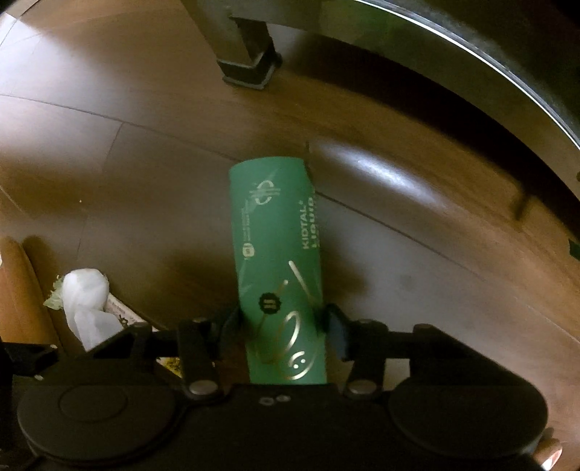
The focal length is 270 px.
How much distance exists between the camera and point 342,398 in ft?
0.176

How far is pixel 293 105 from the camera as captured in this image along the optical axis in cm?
17.8

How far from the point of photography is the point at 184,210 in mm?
190

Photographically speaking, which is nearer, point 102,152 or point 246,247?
point 246,247

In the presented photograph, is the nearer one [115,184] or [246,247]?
[246,247]

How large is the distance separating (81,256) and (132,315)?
0.084 metres

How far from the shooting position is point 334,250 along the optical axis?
0.594 feet

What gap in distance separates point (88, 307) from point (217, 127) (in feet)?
0.597

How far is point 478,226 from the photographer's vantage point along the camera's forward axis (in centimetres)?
16.9

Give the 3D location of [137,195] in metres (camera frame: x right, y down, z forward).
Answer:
(-0.121, -0.041, 0.194)

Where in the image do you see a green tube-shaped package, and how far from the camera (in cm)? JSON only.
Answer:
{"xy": [277, 254], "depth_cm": 12.0}

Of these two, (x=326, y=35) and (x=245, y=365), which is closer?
(x=326, y=35)

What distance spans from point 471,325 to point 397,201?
0.390 feet

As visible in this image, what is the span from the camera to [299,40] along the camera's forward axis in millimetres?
174

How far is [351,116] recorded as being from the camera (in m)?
0.175

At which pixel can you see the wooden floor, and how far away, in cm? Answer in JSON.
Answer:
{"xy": [109, 145], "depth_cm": 19.5}

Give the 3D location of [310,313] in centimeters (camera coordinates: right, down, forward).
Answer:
(1.1, 3.2, 12.3)

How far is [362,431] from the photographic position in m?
0.043

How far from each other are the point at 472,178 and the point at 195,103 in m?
0.225
